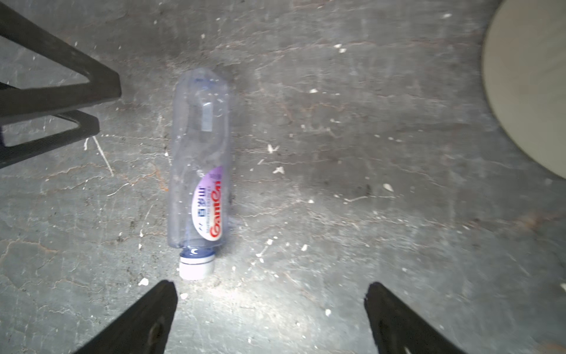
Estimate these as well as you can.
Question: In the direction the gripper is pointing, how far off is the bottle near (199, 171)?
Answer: 9.8 cm

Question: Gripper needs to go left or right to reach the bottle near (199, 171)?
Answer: Left

